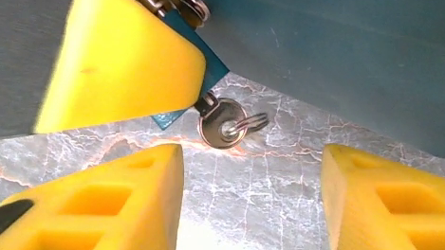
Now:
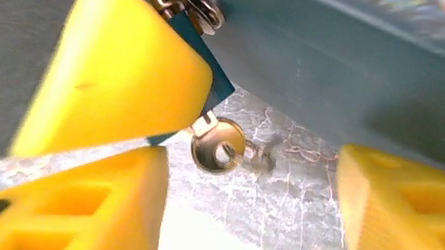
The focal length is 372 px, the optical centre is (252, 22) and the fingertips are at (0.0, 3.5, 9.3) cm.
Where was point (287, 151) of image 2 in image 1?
[299, 154]
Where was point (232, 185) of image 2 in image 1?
[250, 191]
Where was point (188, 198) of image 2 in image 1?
[209, 207]
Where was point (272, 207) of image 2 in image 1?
[289, 209]
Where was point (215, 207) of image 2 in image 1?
[236, 214]
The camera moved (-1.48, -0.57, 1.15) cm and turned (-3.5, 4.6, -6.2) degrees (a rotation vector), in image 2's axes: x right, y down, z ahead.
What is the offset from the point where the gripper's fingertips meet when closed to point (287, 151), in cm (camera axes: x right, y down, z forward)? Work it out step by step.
In image 1: (299, 154)
Lens distortion: small
With the camera's turn undone = (299, 154) rotated by (3.5, -4.6, 6.2) degrees = (255, 131)
Disparity in x = 255 - 287 = -32 px
Pixels from centre = 255 - 252 = 3 px
Depth = (focal length * move right - pixels from centre * move ahead) / disparity = (372 * (-1.48) - 3 * 1.15) / (-32) = (-550.56 - 3.45) / (-32) = -554.01 / (-32) = 17.3 cm
Right of the camera = (x - centre x) * depth / focal length = (287 - 252) * 17.3 / 372 = 1.6 cm
Down from the camera = (y - centre y) * depth / focal length = (151 - 22) * 17.3 / 372 = 6.0 cm
Offset = (right, down, depth) - fingertips = (1.6, 6.0, 17.3) - (0.0, 3.5, 9.3) = (1.6, 2.5, 8.0) cm
Would closing now pinch that exact spot? no
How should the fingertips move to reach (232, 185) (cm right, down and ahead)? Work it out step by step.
In image 1: (250, 191)
Lens distortion: small
With the camera's turn undone = (250, 191) rotated by (3.5, -4.6, 6.2) degrees = (204, 162)
Disparity in x = 204 - 232 = -28 px
Pixels from centre = 204 - 252 = -48 px
Depth = (focal length * move right - pixels from centre * move ahead) / disparity = (372 * (-1.48) - (-48) * 1.15) / (-28) = (-550.56 - (-55.2)) / (-28) = -495.36 / (-28) = 17.7 cm
Right of the camera = (x - centre x) * depth / focal length = (232 - 252) * 17.7 / 372 = -1.0 cm
Down from the camera = (y - centre y) * depth / focal length = (185 - 22) * 17.7 / 372 = 7.8 cm
Offset = (right, down, depth) - fingertips = (-1.0, 7.8, 17.7) - (0.0, 3.5, 9.3) = (-1.0, 4.3, 8.4) cm
Would closing now pinch that exact spot? no
